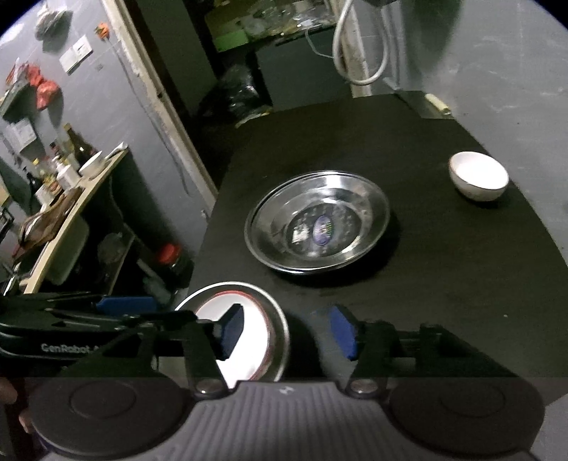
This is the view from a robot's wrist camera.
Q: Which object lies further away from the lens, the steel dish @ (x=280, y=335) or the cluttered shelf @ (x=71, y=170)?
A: cluttered shelf
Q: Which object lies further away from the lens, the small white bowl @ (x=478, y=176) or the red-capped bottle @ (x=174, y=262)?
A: red-capped bottle
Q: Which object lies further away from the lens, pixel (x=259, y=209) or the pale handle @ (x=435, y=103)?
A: pale handle @ (x=435, y=103)
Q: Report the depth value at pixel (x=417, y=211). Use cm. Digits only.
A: 30.0
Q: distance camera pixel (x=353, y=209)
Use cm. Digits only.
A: 31.1
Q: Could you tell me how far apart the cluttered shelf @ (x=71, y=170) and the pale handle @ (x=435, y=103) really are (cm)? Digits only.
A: 140.7
